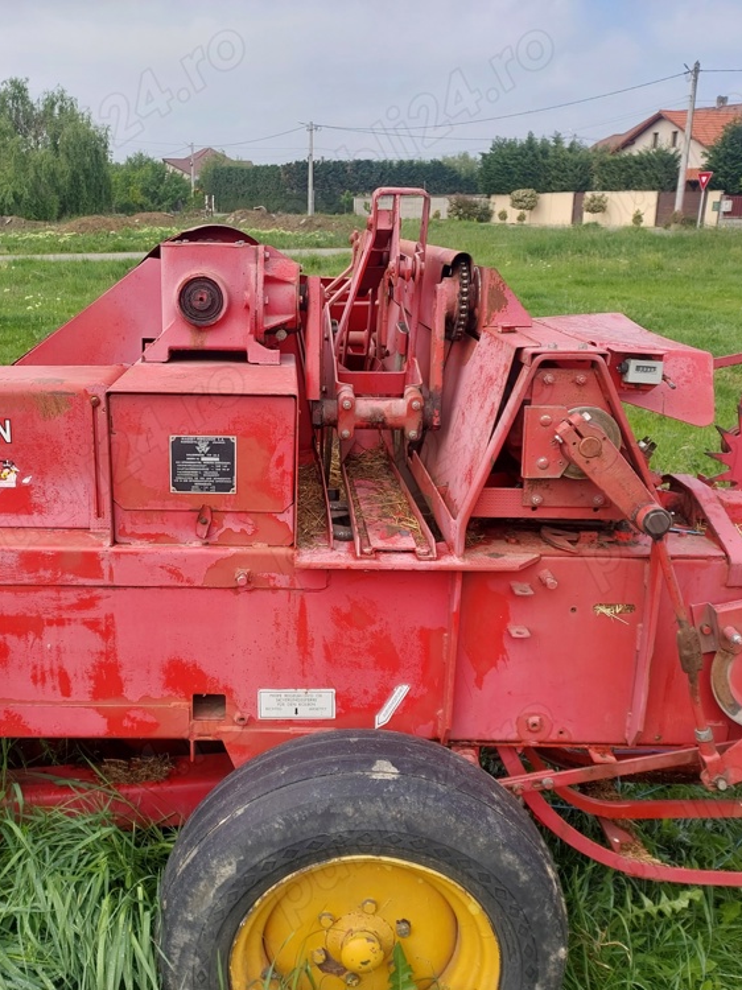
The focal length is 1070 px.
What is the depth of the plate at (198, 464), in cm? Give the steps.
Edges: (169, 464), (236, 464)
Real size ≈ 11.1 cm
Size in pixels = 236 − 169 = 67 px
Distance from the camera = focal length × real size ÷ size in pixels = 1070 × 11.1 ÷ 67 = 177.3 cm
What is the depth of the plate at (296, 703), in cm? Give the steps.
Edges: (257, 703), (335, 703)
Real size ≈ 13.6 cm
Size in pixels = 335 − 257 = 78 px
Distance from the camera = focal length × real size ÷ size in pixels = 1070 × 13.6 ÷ 78 = 186.6 cm
